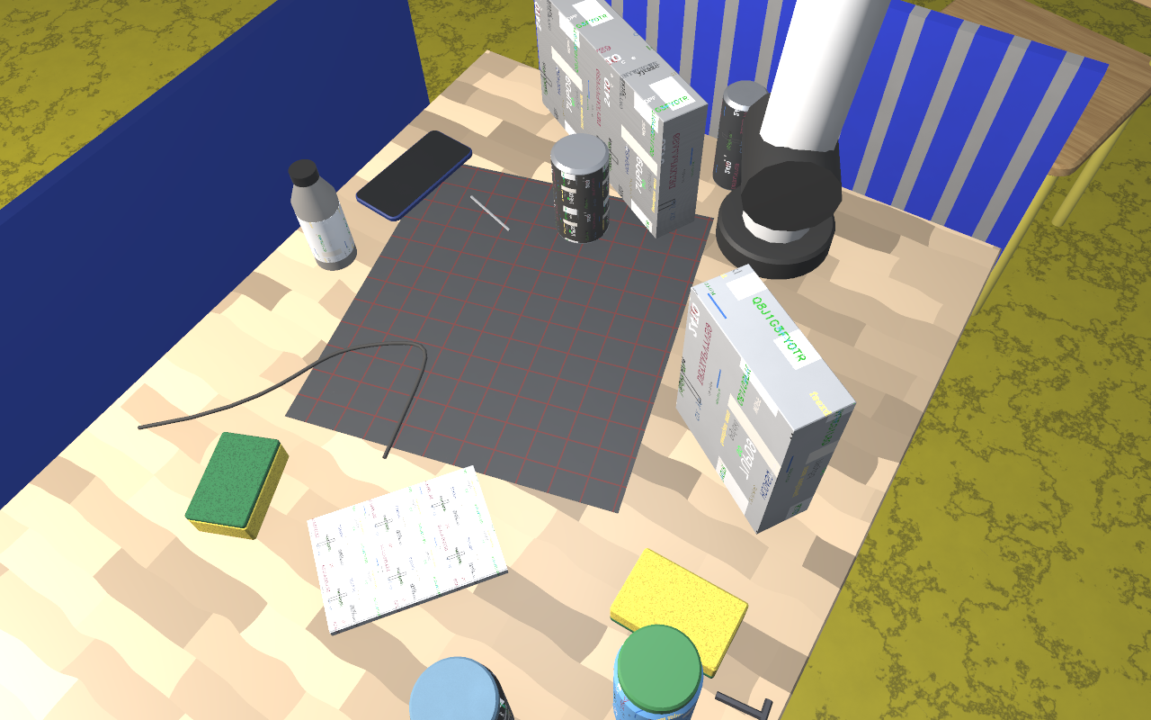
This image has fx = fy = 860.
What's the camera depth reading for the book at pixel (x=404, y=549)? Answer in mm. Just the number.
829
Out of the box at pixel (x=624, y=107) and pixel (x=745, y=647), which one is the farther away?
box at pixel (x=624, y=107)
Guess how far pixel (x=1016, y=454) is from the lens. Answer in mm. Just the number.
1767
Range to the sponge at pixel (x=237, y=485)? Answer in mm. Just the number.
845
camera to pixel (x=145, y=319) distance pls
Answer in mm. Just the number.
1133
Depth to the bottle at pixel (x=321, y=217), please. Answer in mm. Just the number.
966
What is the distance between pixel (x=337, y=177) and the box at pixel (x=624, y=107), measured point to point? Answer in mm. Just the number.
565
